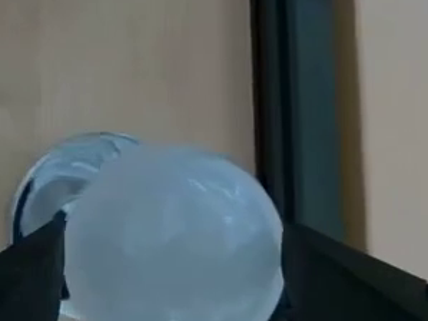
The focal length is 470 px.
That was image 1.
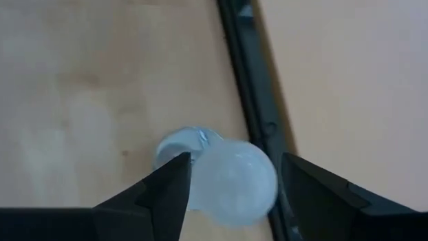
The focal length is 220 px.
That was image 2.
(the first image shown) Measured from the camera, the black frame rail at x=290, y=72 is 11 in away.
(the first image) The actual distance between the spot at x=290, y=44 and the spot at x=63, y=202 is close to 6 in.
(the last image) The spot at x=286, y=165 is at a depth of 4 in.
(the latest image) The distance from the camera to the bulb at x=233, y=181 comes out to 5 in.
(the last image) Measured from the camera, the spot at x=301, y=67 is 13 in away.
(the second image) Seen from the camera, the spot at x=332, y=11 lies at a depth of 15 in.
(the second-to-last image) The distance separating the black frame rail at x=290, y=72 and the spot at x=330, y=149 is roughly 2 in.
